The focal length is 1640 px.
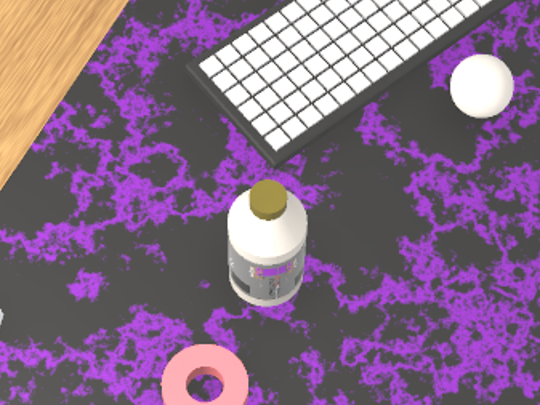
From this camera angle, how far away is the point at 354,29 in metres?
1.523

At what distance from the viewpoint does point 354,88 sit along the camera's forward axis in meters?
1.496

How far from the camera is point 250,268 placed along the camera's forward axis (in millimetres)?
1352

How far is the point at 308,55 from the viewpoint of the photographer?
4.955 ft

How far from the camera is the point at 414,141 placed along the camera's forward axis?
4.896 ft

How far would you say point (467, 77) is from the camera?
1.462m

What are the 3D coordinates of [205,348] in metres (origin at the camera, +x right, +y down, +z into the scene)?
(-0.054, 0.122, 1.381)

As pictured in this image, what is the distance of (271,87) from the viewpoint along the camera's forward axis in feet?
4.916

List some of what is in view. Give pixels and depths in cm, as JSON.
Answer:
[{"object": "ball", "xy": [481, 85], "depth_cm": 145.7}, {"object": "keyboard", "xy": [372, 20], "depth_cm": 152.8}, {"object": "bottle", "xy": [266, 244], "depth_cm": 131.9}]

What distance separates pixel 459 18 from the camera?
153.1 cm

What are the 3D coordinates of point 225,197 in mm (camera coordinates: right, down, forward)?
(-40, -4, 1464)
